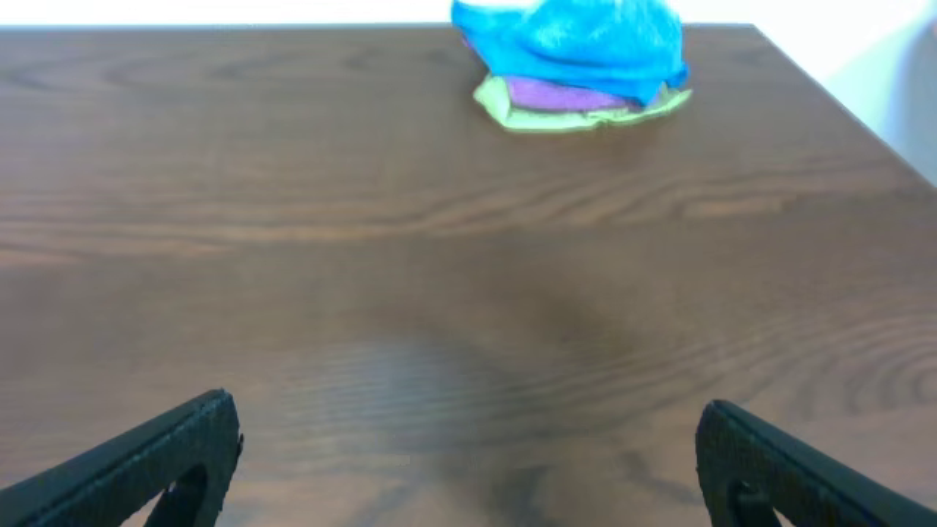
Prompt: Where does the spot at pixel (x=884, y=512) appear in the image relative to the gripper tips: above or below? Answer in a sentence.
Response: The spot at pixel (x=884, y=512) appears below the gripper tips in the image.

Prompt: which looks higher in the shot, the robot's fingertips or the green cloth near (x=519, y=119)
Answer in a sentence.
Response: In the shot, the green cloth near (x=519, y=119) appears higher than the robot's fingertips.

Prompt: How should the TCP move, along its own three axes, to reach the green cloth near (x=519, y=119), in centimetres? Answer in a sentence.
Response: Shift 5.0 centimetres to the right, 0.6 centimetres up and 39.8 centimetres forward.

